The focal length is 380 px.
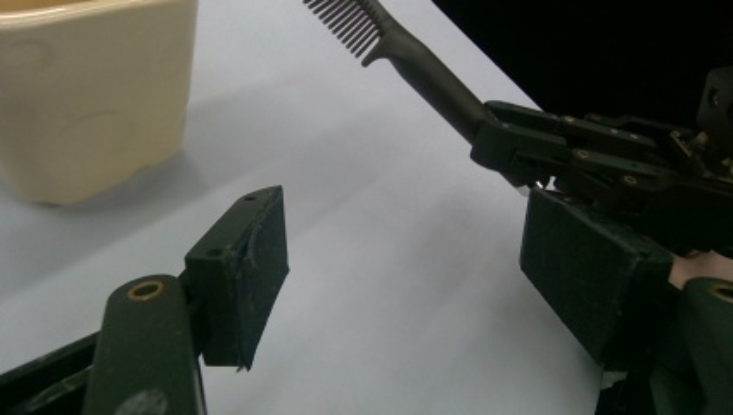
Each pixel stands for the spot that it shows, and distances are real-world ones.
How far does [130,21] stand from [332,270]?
158 mm

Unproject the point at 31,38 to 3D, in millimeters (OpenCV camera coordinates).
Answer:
(-93, -47, 104)

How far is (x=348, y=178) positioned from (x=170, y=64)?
14.5 centimetres

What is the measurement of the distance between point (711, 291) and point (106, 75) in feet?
0.57

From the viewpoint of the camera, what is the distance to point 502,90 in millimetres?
425

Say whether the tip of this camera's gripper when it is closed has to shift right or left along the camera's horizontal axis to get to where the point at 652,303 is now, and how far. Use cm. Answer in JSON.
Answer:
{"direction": "right", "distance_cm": 4.3}

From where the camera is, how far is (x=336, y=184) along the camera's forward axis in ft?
0.87

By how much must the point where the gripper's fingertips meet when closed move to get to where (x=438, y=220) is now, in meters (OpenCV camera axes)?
(0.046, 0.004, 0.178)

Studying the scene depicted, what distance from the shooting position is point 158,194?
206 millimetres

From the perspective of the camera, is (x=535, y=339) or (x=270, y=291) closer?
(x=270, y=291)

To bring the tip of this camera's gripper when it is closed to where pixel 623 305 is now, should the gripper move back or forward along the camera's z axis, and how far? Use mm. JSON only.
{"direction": "back", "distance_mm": 42}

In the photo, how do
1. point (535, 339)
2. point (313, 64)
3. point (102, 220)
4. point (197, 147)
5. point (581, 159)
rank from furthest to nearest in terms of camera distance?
point (313, 64) > point (535, 339) > point (197, 147) > point (102, 220) > point (581, 159)

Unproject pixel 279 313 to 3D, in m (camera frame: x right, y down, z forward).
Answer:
(-0.046, 0.058, 0.203)

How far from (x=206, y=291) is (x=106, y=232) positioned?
0.15 m

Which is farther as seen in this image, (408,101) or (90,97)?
(408,101)

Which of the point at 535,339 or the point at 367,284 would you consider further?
the point at 535,339

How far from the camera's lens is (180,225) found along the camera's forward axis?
0.20 meters

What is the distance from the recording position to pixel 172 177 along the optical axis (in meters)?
0.21

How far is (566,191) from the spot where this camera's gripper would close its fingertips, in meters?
0.11

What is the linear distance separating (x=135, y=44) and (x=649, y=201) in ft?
0.67

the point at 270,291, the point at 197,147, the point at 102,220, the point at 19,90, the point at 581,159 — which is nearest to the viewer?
the point at 270,291

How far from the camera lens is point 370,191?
0.28 meters

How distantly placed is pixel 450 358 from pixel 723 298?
0.626 feet

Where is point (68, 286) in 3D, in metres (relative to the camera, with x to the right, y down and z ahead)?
(-0.134, 0.036, 0.168)

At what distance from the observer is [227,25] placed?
0.30 meters

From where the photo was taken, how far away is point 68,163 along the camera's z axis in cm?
15.2

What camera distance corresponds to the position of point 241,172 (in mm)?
237
